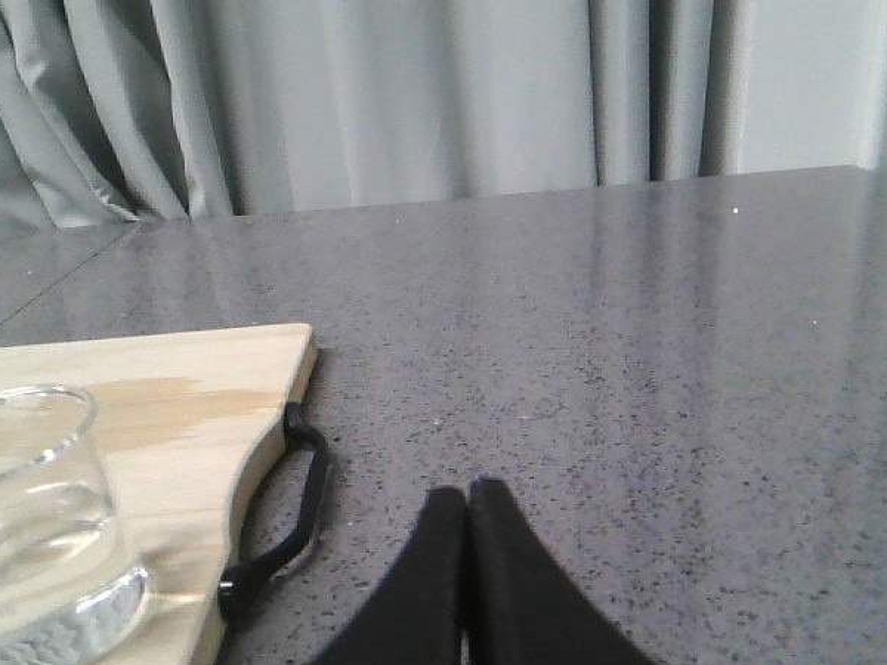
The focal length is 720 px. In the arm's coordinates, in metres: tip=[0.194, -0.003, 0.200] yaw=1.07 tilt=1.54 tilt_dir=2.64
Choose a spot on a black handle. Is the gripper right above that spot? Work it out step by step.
Black handle: at (281, 510)
Going straight down, the gripper lands: below the picture
Error right in the picture ≈ -0.078 m
Error up in the picture ≈ 0.128 m
Picture right, in the arm's axes = (cos(yaw), sin(yaw)) = (cos(1.07), sin(1.07)) = (0.480, 0.877)
Picture up, in the arm's axes = (-sin(yaw), cos(yaw)) = (-0.877, 0.480)
Move = error right × picture right + error up × picture up = -0.078 × (0.480, 0.877) + 0.128 × (-0.877, 0.480) = (-0.150, -0.007) m
Goal = tip + move = (0.194, -0.003) + (-0.150, -0.007) = (0.044, -0.010) m
Distance to move = √((-0.150)² + (-0.007)²) = 0.150 m
Lined up (within 0.02 m)? 0.150 ≥ 0.02, so no
